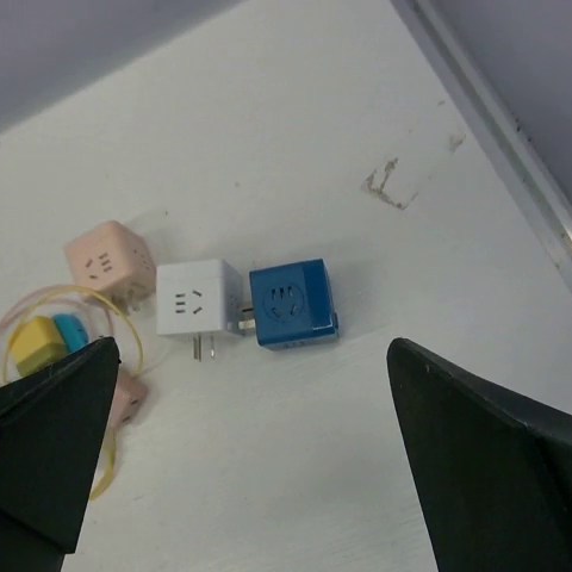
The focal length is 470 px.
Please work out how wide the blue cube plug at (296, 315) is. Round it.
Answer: Roughly 2 in.
